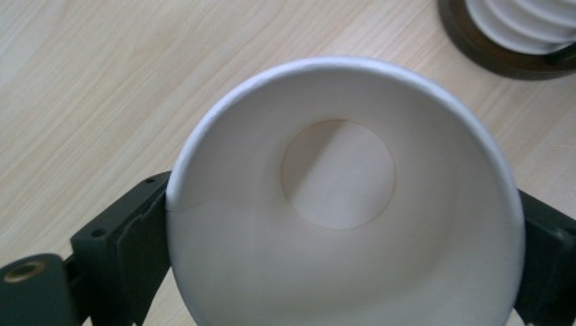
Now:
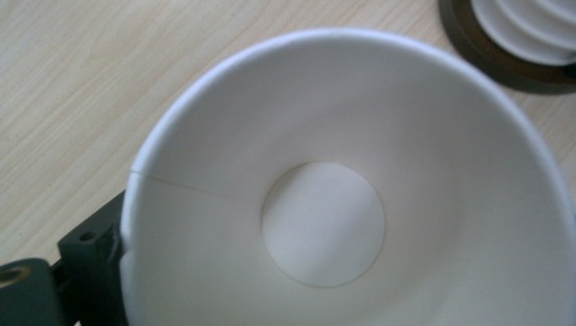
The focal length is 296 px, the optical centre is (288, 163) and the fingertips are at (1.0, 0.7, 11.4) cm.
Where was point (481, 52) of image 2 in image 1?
[472, 43]
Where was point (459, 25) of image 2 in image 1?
[454, 19]
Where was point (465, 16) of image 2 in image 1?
[459, 13]
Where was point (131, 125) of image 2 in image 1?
[170, 111]
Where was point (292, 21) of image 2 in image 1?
[307, 17]
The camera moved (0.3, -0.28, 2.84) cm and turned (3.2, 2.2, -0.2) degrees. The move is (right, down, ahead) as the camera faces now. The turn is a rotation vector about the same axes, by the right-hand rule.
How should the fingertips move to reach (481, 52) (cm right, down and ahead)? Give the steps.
In image 1: (472, 43)
Lens distortion: small
Without the rotation = (472, 43) rotated by (-3.2, -2.2, 0.2) degrees = (453, 65)
Shift in x = 453 - 481 = -28 px
Pixels from centre = 453 - 288 = 165 px
Depth = (focal length · move right - pixels from centre · move ahead) / shift = (296 · 0.3 - 165 · 2.84) / (-28) = (88.8 - 468.6) / (-28) = -379.8 / (-28) = 13.6 cm
Right of the camera ≈ 9.0 cm
Down from the camera ≈ -5.2 cm
Offset = (right, down, depth) - fingertips = (9.0, -5.2, 13.6) - (1.0, 0.7, 11.4) = (8.0, -5.9, 2.2) cm
Between the fingers? no
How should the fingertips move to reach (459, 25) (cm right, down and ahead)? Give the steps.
In image 1: (454, 19)
Lens distortion: small
Without the rotation = (454, 19) rotated by (-3.2, -2.2, 0.2) degrees = (436, 42)
Shift in x = 436 - 459 = -23 px
Pixels from centre = 436 - 288 = 148 px
Depth = (focal length · move right - pixels from centre · move ahead) / shift = (296 · 0.3 - 148 · 2.84) / (-23) = (88.8 - 420.32) / (-23) = -331.52 / (-23) = 14.4 cm
Right of the camera = (x - centre x) · depth / focal length = (459 - 288) · 14.4 / 296 = 8.3 cm
Down from the camera = (y - centre y) · depth / focal length = (25 - 163) · 14.4 / 296 = -6.7 cm
Offset = (right, down, depth) - fingertips = (8.3, -6.7, 14.4) - (1.0, 0.7, 11.4) = (7.3, -7.4, 3.0) cm
Between the fingers? no
